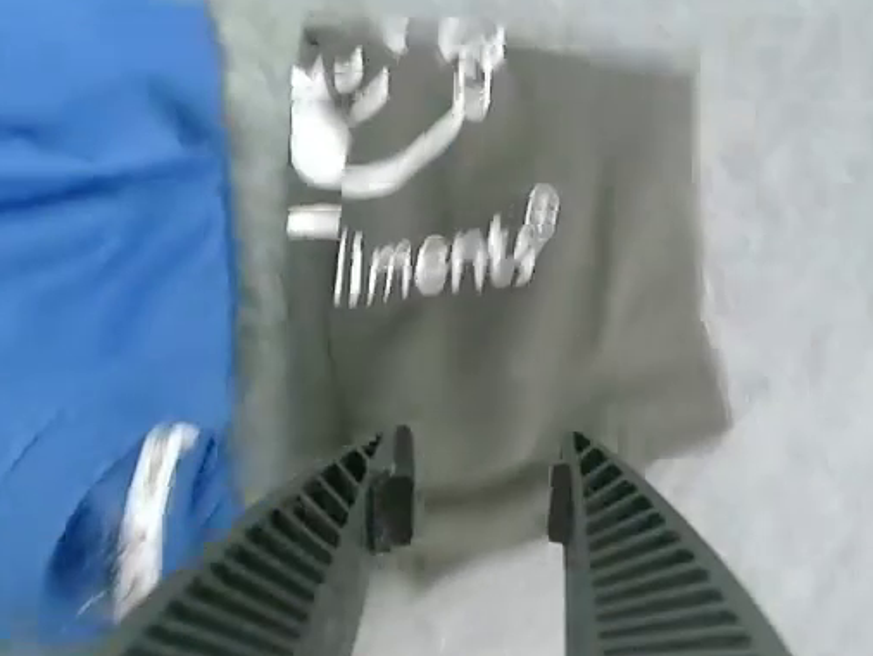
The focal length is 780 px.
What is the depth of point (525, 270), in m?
0.27
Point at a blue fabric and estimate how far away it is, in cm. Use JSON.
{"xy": [66, 256], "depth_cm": 23.2}
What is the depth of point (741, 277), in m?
0.34
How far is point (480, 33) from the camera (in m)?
0.27
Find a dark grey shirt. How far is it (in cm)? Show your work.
Location: (496, 273)
Endpoints: (492, 27), (514, 537)
Apparent size = sqrt((514 - 492)^2 + (537 - 27)^2) = 510 px
True size: about 17.6 cm
Depth = focal length * true size / apparent size = 780 * 17.6 / 510 = 26.9 cm
